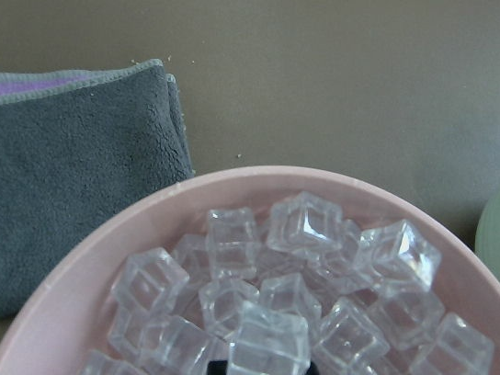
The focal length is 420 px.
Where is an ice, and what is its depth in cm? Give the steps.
Position in the image: (271, 342)
Edge pixels: (234, 338), (307, 338)
Size in the image = 307 - 234 = 73 px
Physical size: about 2.7 cm
Depth = focal length * physical size / size in the image = 420 * 2.7 / 73 = 15.5 cm
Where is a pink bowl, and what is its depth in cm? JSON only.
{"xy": [64, 320], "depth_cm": 17.8}
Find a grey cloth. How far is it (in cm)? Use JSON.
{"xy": [49, 163], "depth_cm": 27.2}
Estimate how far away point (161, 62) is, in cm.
30.9
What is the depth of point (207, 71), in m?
0.315
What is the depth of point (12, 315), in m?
0.251
